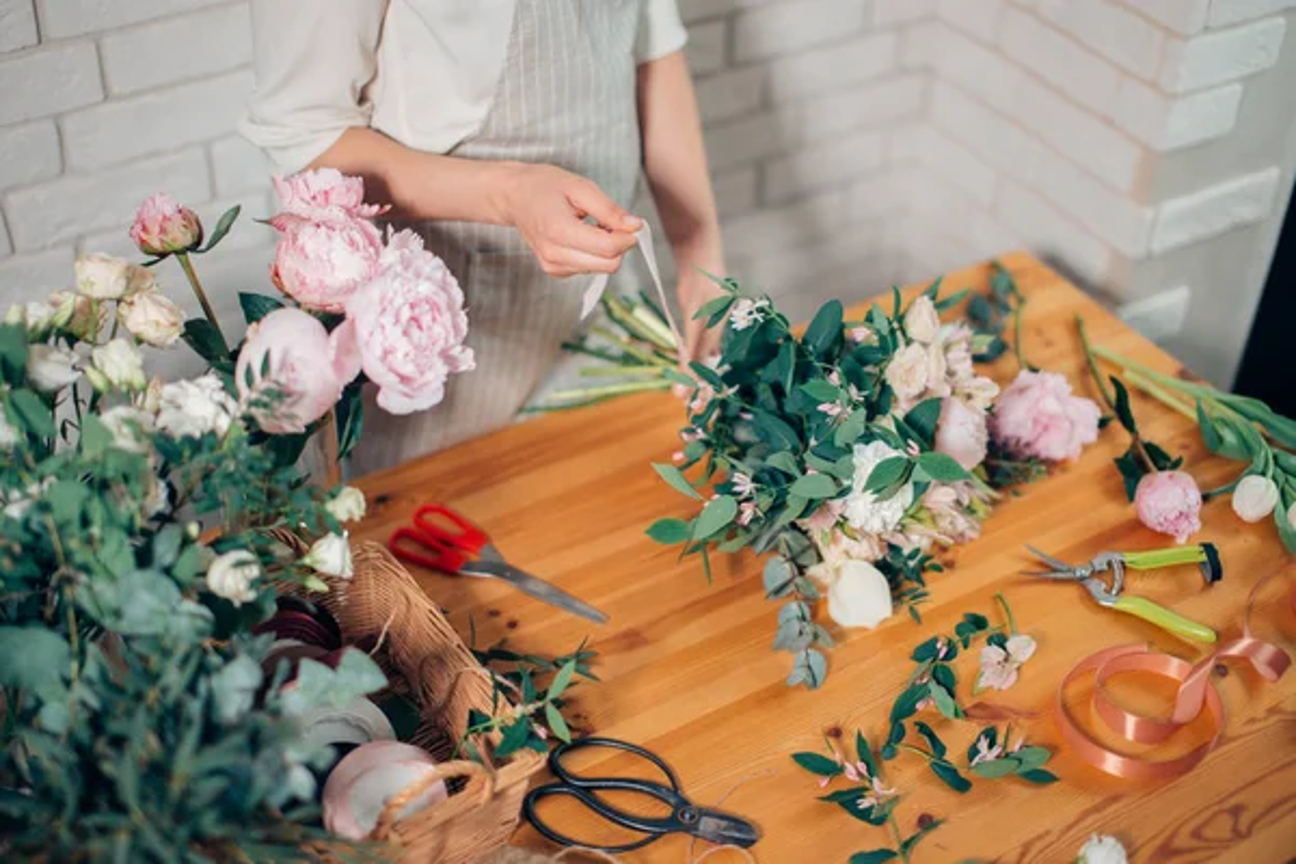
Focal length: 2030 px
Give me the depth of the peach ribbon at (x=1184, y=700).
About 150.7 centimetres
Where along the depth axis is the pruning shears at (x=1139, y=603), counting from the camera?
About 160.1 centimetres
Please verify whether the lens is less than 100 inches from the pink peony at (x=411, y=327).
Yes
